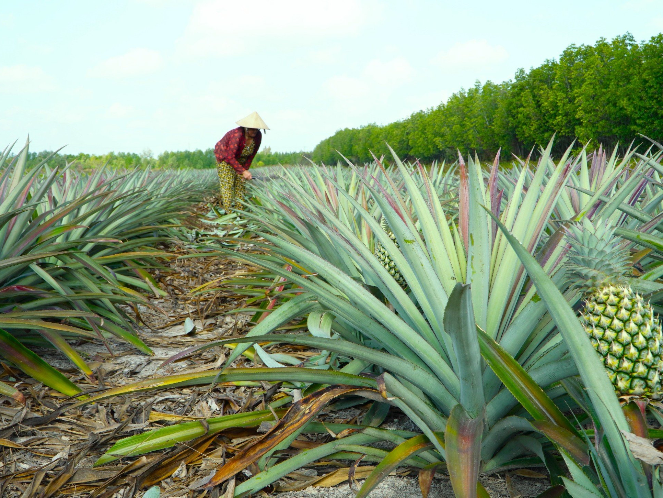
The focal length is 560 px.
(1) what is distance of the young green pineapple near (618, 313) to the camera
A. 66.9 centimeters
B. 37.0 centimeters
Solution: A
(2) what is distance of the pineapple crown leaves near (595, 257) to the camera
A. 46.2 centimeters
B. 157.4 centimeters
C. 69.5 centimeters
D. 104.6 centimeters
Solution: C
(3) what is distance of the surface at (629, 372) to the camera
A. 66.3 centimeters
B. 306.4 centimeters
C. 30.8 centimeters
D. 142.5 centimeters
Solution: A
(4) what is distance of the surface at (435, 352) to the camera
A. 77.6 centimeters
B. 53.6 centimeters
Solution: A
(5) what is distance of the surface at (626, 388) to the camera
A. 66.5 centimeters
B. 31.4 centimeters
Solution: A
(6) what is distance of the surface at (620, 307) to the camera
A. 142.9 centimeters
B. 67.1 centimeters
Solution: B
